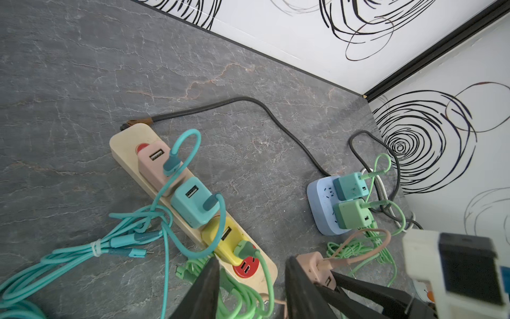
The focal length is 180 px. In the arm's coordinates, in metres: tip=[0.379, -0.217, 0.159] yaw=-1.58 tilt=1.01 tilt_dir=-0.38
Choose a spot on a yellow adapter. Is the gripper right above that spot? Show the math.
Yellow adapter: pixel (232, 236)
Spot straight below the gripper: (189, 255)
Offset right in the image: about 0.020 m
Offset up in the image: about 0.016 m
Image right, in the arm's axes = (cos(yaw), sin(yaw)) = (cos(-1.58), sin(-1.58)) = (-0.009, -1.000)
Image up, in the arm's axes = (-sin(yaw), cos(yaw)) = (1.000, -0.009)
Move = offset right * image right + offset up * image up = 0.020 * (-0.009, -1.000) + 0.016 * (1.000, -0.009) = (0.016, -0.020) m
Target = tip + move = (0.379, -0.217) + (0.016, -0.020) = (0.395, -0.237) m
Distance to move = sqrt(0.016^2 + (-0.020)^2) = 0.026 m
Lined up (within 0.02 m)? 0.026 >= 0.02, so no
